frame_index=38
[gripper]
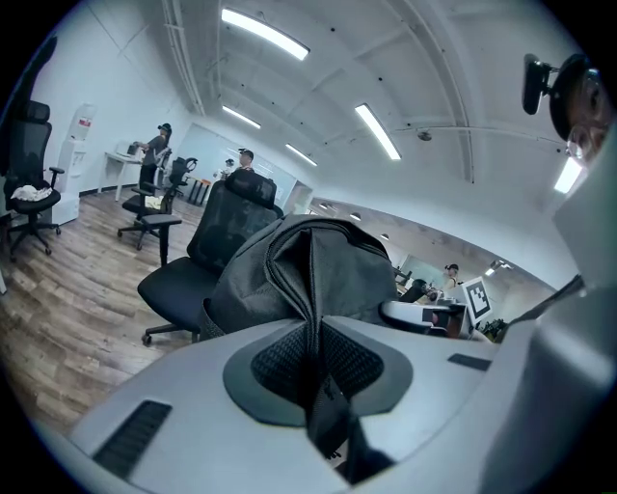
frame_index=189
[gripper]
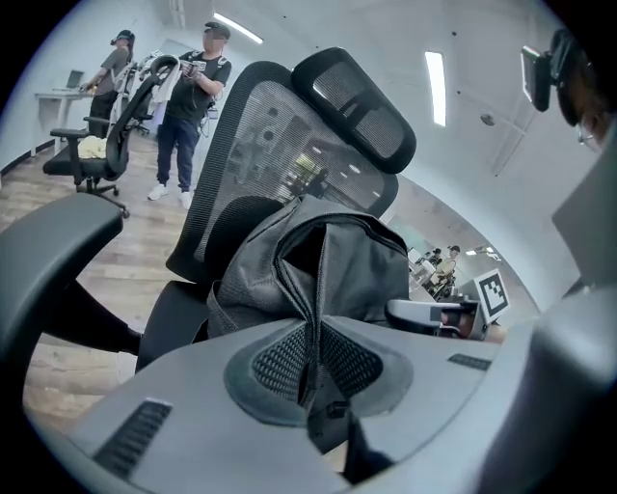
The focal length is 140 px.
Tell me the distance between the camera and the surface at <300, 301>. Estimated at 0.10 meters.
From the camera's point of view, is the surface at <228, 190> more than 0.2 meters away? Yep.
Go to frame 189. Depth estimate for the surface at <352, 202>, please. Around 0.41 meters.
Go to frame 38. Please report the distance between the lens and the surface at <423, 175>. Depth: 2.75 meters.
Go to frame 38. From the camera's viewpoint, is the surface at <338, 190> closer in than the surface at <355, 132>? Nope.
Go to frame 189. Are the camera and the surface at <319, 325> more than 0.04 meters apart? Yep.
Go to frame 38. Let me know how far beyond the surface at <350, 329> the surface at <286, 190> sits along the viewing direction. 5.32 meters behind.
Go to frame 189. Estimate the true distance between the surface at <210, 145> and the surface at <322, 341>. Close to 0.35 meters.
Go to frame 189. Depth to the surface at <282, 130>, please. Somewhere near 0.26 meters.
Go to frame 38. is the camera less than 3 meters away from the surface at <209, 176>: Nope.
